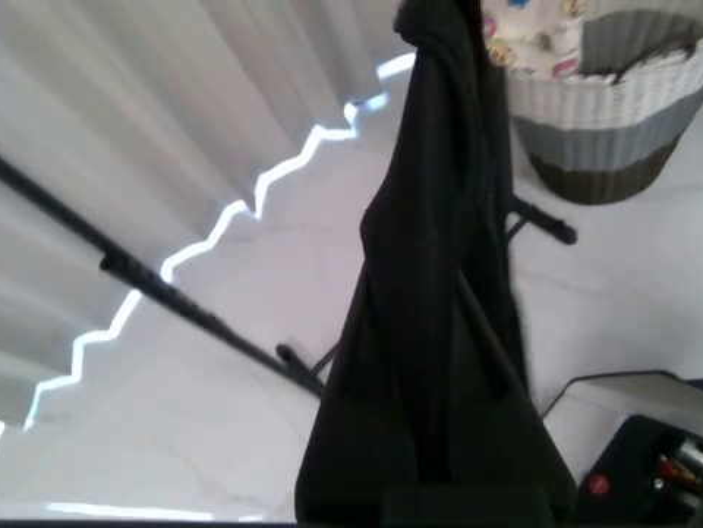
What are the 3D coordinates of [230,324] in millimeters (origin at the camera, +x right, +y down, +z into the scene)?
(-356, 181, 1429)

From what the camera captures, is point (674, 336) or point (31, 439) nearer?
point (674, 336)

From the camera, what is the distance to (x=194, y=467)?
124.5 cm

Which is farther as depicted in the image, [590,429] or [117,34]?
[117,34]

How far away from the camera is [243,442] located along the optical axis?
4.056ft

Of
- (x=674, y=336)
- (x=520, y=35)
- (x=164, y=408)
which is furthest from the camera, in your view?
(x=164, y=408)

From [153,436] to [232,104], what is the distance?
0.97 metres

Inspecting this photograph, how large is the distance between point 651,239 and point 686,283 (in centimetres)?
13.3

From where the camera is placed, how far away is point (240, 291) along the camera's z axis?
1.48m

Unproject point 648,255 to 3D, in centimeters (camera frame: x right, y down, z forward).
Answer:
(72.2, -2.0, 112.9)

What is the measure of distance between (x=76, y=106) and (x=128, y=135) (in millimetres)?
147

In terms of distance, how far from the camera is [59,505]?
1310mm

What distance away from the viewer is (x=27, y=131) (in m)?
1.11

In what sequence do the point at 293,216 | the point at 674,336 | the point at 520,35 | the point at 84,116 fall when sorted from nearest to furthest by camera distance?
1. the point at 520,35
2. the point at 674,336
3. the point at 84,116
4. the point at 293,216

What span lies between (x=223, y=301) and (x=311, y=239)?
0.33m

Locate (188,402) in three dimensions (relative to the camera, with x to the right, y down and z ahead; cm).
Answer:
(-45.4, 38.8, 134.3)

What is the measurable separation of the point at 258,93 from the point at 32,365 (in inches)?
41.40

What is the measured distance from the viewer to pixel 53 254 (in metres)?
1.31

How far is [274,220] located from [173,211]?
31.1cm

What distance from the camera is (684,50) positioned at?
2.689ft

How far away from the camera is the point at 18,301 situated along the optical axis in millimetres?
1322

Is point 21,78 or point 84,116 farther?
point 84,116

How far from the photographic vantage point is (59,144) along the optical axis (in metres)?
1.17
